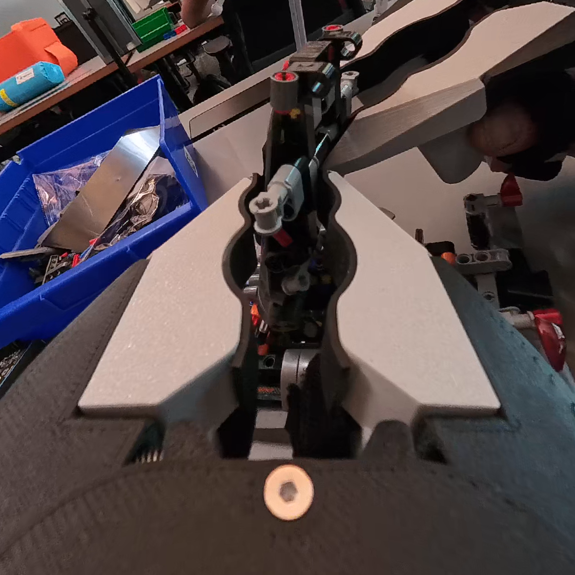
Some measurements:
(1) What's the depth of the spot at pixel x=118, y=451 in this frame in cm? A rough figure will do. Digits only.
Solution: 6
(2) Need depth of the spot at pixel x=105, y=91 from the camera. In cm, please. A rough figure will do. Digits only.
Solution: 163
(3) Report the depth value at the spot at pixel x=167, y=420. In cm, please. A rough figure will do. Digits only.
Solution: 7
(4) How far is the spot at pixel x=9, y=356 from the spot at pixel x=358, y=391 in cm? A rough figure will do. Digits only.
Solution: 37
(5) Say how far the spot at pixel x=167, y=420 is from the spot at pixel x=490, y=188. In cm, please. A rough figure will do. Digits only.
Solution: 25
